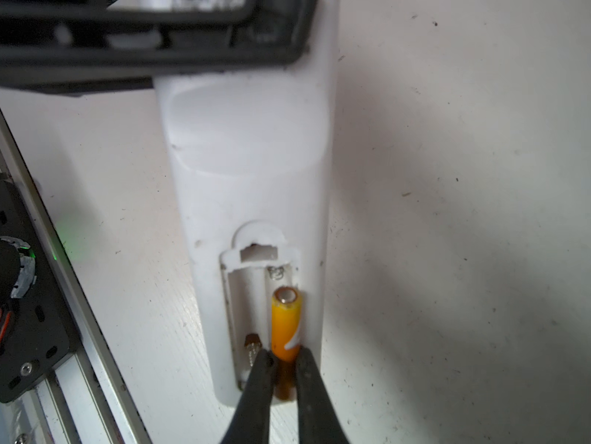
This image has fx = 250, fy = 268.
What's the distance to the surface at [405, 200] from the camera position? Answer in inches. Reply in plain English.
Answer: From the look of it, the surface at [405, 200] is 9.0 in from the camera.
The surface at [405, 200] is how far from the surface at [517, 222]? Answer in inches. Reply in plain English.
Answer: The estimated distance from the surface at [405, 200] to the surface at [517, 222] is 3.6 in.
Need depth of the surface at [547, 285] from the camera. Answer in inches. Reply in plain English.
Answer: The scene depth at the surface at [547, 285] is 8.1 in.
